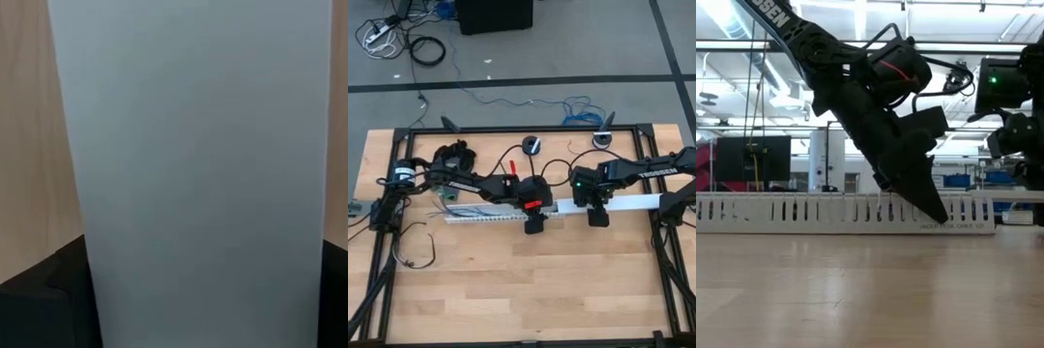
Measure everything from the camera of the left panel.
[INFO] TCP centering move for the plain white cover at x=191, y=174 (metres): 0.01 to the left, then 0.03 up
